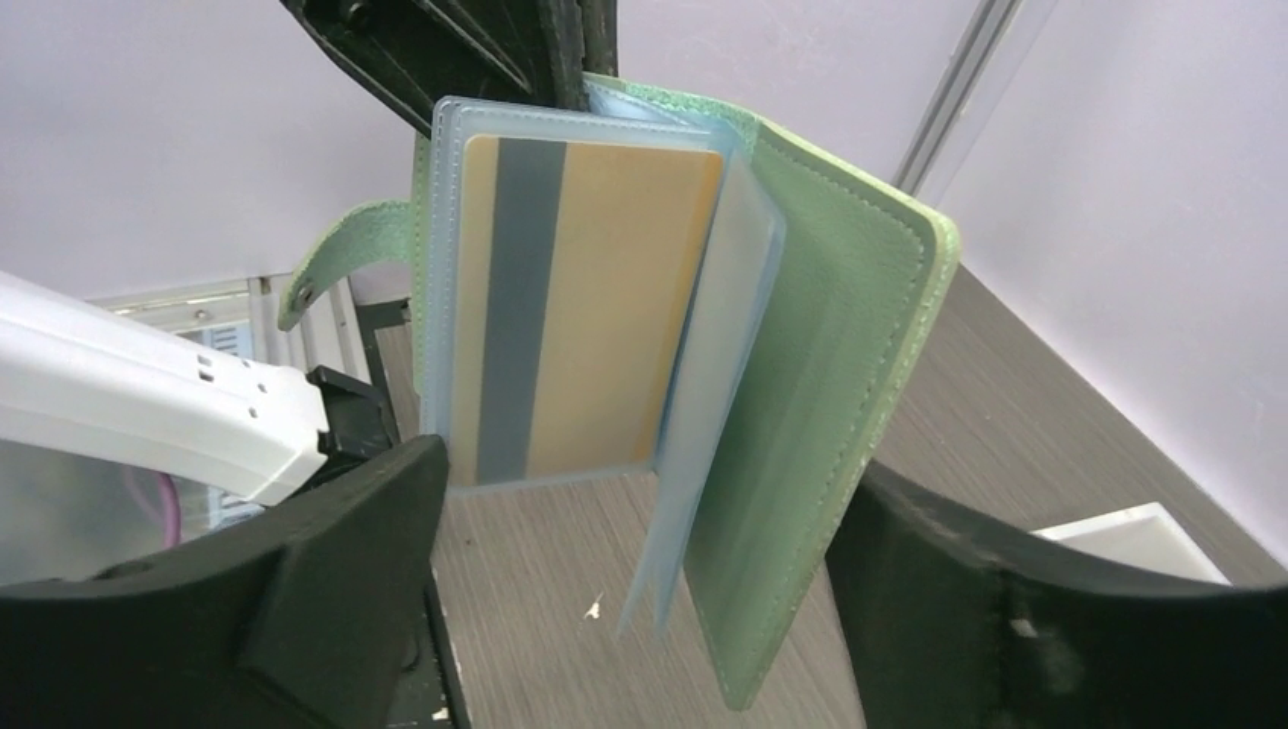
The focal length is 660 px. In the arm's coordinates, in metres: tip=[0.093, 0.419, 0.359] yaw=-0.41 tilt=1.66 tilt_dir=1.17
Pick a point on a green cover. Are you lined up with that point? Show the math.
Green cover: at (869, 254)
Where the gripper would land if lowered vertically: below the picture
Offset right in the picture ≈ 0.028 m
Offset up in the picture ≈ -0.013 m (measured parallel to the ground, though from here the point appears above the landing spot)
Picture right, in the arm's axes = (cos(yaw), sin(yaw)) = (cos(-0.41), sin(-0.41)) = (0.917, -0.399)
Picture up, in the arm's axes = (-sin(yaw), cos(yaw)) = (0.399, 0.917)
Move = offset right × picture right + offset up × picture up = 0.028 × (0.917, -0.399) + (-0.013) × (0.399, 0.917) = (0.020, -0.023) m
New position = tip + move = (0.093, 0.419) + (0.020, -0.023) = (0.113, 0.396) m
Distance to move = √(0.020² + (-0.023)²) = 0.030 m
Lined up (within 0.02 m)? 0.030 ≥ 0.02, so no
